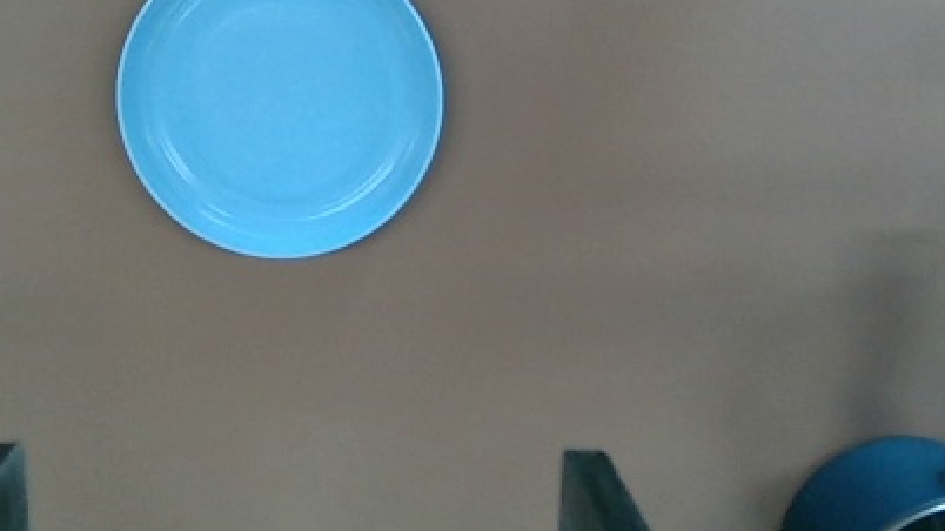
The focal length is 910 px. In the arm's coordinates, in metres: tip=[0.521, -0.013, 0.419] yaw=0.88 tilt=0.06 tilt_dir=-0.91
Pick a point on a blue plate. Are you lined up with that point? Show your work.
Blue plate: pixel (280, 71)
Going straight down, the gripper lands at: (348, 117)
Offset right in the picture: about -0.041 m
Offset up in the picture: about 0.029 m
Picture right, in the arm's axes = (cos(yaw), sin(yaw)) = (cos(0.88), sin(0.88)) = (0.637, 0.771)
Picture up, in the arm's axes = (-sin(yaw), cos(yaw)) = (-0.771, 0.637)
Move = offset right * picture right + offset up * picture up = -0.041 * (0.637, 0.771) + 0.029 * (-0.771, 0.637) = (-0.048, -0.013) m
Goal = tip + move = (0.521, -0.013) + (-0.048, -0.013) = (0.473, -0.026) m
Length of the move = sqrt((-0.048)^2 + (-0.013)^2) = 0.050 m
Lined up (within 0.02 m)? 0.050 >= 0.02, so no
